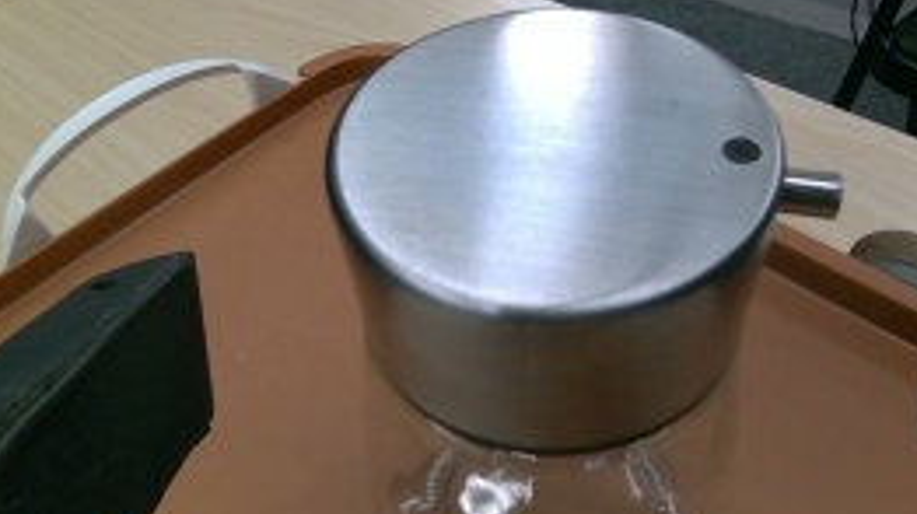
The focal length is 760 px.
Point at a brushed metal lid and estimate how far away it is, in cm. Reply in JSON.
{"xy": [554, 152], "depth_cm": 8.3}
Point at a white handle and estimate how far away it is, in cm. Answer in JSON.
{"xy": [26, 236], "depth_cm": 20.1}
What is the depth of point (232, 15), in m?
0.461
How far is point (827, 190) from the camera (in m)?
0.081
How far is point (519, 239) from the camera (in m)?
0.075
